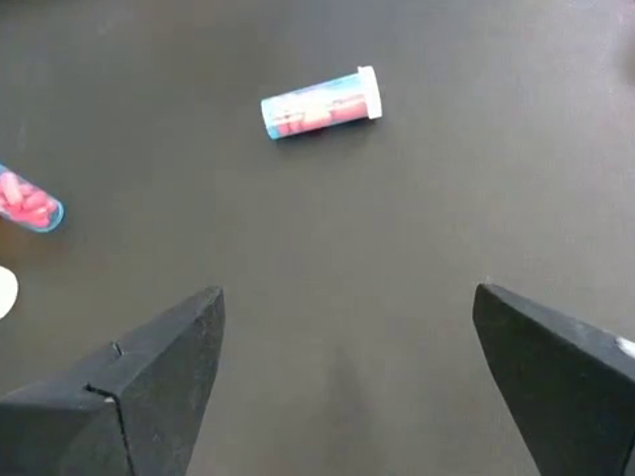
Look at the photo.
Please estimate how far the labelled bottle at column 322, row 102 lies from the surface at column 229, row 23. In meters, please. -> 0.113 m
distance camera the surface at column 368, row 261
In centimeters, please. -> 21.1 cm
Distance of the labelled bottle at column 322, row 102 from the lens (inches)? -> 9.1 in
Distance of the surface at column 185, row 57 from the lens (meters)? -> 0.285 m
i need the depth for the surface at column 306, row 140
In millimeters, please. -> 243 mm
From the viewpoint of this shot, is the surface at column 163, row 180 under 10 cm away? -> no
